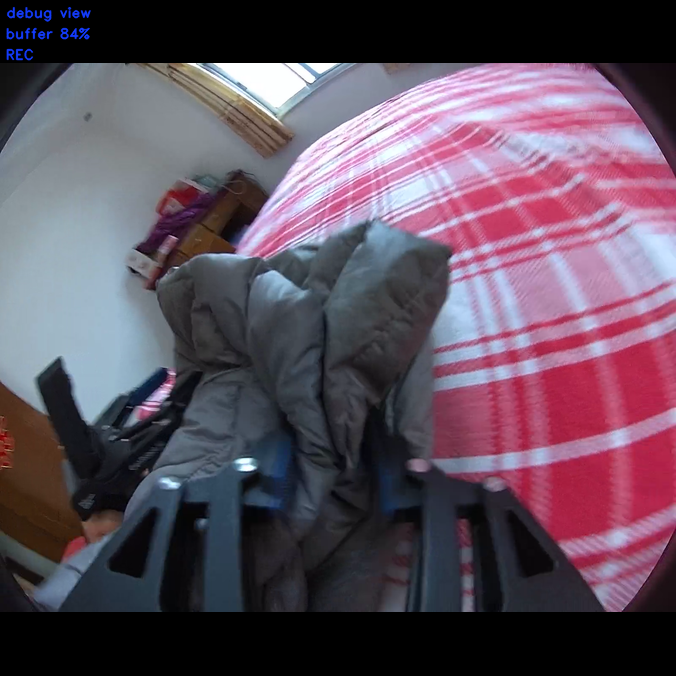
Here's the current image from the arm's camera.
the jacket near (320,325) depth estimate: 114 mm
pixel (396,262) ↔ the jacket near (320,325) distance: 43 mm
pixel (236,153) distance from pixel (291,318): 2377 mm
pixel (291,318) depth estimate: 113 mm
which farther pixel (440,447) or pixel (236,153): Pixel (236,153)
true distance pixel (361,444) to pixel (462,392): 60 mm
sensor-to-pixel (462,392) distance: 120 mm
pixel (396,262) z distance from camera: 105 mm
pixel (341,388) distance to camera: 106 mm
